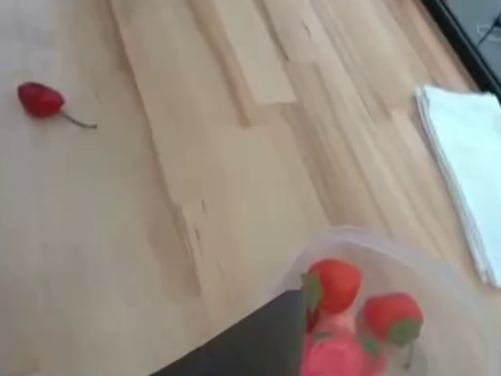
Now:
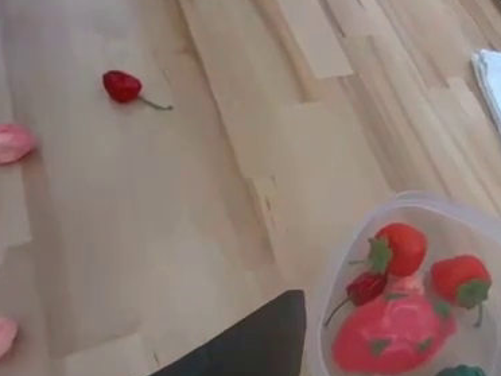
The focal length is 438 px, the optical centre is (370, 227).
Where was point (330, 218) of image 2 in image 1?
[263, 250]
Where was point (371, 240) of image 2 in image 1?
[303, 275]
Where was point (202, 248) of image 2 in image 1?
[120, 279]
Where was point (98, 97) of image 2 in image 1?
[12, 110]
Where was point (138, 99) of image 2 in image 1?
[58, 114]
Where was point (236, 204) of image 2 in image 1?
[162, 232]
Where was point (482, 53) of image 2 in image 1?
[425, 89]
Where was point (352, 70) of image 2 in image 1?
[295, 97]
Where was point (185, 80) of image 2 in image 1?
[114, 97]
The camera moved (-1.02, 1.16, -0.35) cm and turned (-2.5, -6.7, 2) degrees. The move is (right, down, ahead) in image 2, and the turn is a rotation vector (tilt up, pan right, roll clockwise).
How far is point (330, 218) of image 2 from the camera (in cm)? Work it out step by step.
Match in image 1: (263, 250)
Lens distortion: small
With the camera's turn undone = (263, 250) rotated by (2.5, 6.7, -2) degrees = (317, 233)
Disparity in y = 233 - 218 = 15 px
Pixels from centre = 233 - 227 = 6 px
Depth = (focal length * move down - pixels from centre * move ahead) / disparity = (438 * 1.16 - 6 * (-0.35)) / 15 = (508.08 - (-2.1)) / 15 = 510.18 / 15 = 34.0 cm
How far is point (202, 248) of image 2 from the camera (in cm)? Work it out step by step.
Match in image 1: (120, 279)
Lens distortion: small
With the camera's turn undone = (120, 279) rotated by (2.5, 6.7, -2) degrees = (186, 265)
Disparity in y = 265 - 248 = 17 px
Pixels from centre = 265 - 227 = 38 px
Depth = (focal length * move down - pixels from centre * move ahead) / disparity = (438 * 1.16 - 38 * (-0.35)) / 17 = (508.08 - (-13.3)) / 17 = 521.38 / 17 = 30.7 cm
